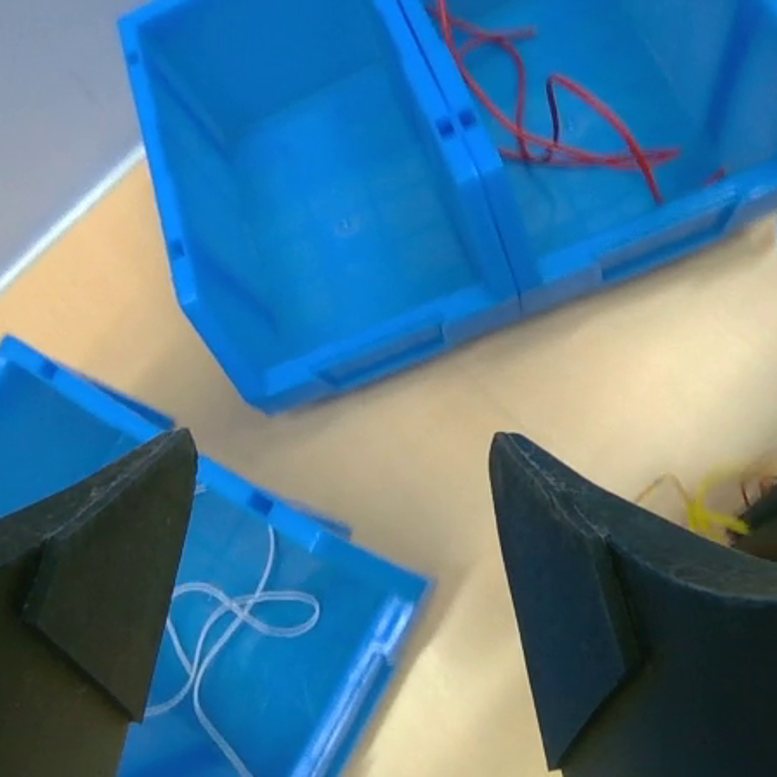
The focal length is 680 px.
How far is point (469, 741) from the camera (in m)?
0.329
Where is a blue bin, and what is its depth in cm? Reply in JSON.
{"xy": [290, 703], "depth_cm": 35.4}
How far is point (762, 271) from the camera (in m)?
0.362
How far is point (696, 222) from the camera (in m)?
0.333
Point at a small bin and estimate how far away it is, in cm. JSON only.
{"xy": [333, 243], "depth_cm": 43.4}
